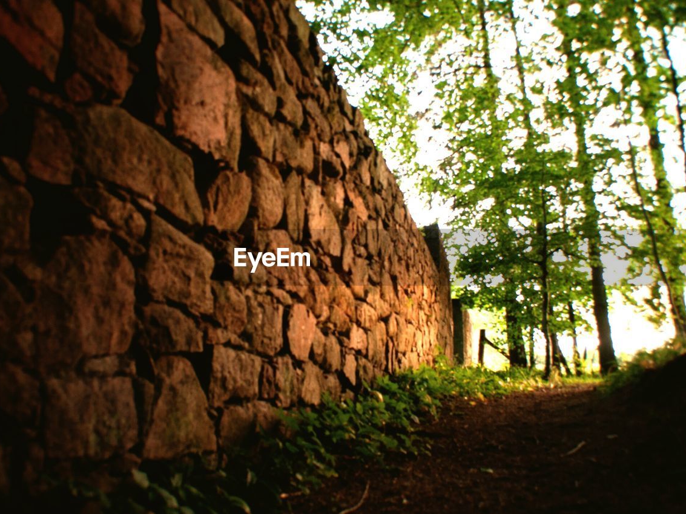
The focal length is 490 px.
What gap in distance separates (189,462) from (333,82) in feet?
10.9

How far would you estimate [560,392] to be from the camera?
5.52 m

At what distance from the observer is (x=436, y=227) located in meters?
9.97

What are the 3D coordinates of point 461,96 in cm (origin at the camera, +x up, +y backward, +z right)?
(298, -909, 218)

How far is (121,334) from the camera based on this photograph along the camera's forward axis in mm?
1765

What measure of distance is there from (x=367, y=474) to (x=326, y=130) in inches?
101

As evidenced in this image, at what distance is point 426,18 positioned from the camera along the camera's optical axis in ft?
23.8

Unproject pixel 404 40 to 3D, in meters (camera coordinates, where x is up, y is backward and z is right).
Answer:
(3.31, -7.45, 0.94)

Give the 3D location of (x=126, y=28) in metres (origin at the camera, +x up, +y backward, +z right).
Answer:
(0.88, -1.86, -0.84)

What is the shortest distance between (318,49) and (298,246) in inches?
68.4

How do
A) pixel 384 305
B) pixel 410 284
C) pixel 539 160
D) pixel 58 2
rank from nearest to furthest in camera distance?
pixel 58 2 < pixel 384 305 < pixel 410 284 < pixel 539 160

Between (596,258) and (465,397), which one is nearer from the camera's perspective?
(465,397)

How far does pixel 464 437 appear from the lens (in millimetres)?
3682

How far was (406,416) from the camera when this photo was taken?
158 inches

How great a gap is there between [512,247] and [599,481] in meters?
8.14

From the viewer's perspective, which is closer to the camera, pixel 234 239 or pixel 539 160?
pixel 234 239

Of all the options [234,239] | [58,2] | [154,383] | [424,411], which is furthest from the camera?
[424,411]

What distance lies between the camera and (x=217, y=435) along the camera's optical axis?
2.25 metres

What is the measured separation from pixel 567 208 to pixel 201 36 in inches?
315

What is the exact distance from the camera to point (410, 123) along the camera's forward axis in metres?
7.77

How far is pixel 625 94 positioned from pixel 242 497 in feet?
14.4

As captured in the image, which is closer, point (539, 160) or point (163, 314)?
point (163, 314)

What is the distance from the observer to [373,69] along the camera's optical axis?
6953 mm
